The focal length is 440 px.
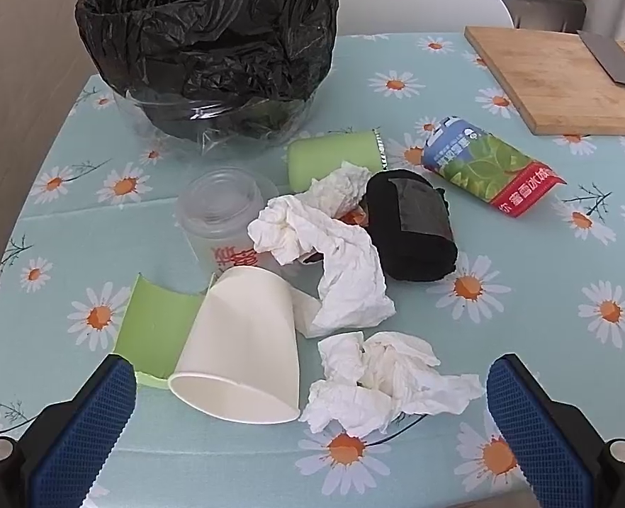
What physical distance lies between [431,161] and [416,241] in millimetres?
116

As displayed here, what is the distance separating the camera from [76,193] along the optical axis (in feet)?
1.403

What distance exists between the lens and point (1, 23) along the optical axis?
0.574 meters

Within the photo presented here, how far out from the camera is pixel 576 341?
29.4 cm

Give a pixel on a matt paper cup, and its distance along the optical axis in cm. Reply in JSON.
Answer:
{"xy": [244, 343], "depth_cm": 26.1}

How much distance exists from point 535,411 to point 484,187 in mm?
315

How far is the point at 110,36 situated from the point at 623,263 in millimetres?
495

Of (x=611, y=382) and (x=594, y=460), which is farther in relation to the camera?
(x=611, y=382)

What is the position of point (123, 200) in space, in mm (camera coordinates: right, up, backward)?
(-193, 54, -415)

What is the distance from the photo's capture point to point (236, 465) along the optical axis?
0.264m

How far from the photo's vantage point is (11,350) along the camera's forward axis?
31.7 cm

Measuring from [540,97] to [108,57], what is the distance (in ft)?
1.555

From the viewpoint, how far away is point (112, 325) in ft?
1.086

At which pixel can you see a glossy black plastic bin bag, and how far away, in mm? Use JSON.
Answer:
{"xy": [212, 24], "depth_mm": 285}

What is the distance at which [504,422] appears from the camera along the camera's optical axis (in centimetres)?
9.9

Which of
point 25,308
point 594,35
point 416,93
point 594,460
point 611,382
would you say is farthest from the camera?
point 594,35

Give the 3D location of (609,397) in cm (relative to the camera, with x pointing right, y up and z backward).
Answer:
(22.5, -11.1, -26.3)

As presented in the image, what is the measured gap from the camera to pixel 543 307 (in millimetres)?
314

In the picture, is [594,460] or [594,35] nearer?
[594,460]
